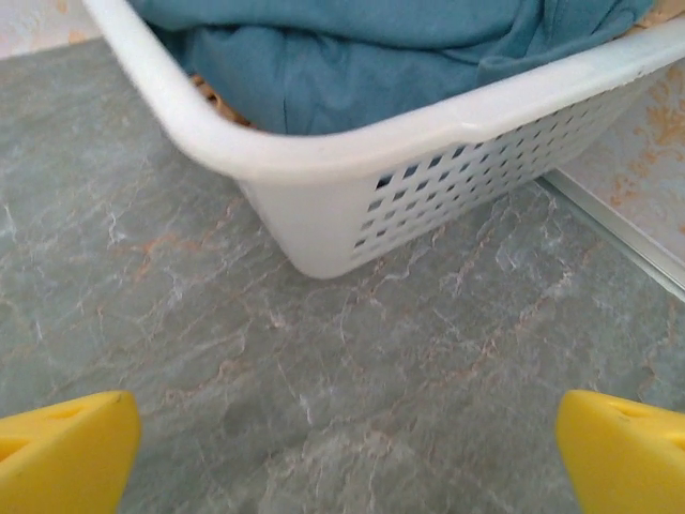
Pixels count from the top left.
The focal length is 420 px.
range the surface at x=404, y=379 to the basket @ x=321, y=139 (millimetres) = 112
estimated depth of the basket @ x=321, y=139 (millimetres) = 95
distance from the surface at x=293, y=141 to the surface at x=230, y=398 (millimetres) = 115
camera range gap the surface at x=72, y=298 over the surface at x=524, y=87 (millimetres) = 81
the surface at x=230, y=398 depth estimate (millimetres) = 166
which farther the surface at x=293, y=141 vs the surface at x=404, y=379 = surface at x=404, y=379
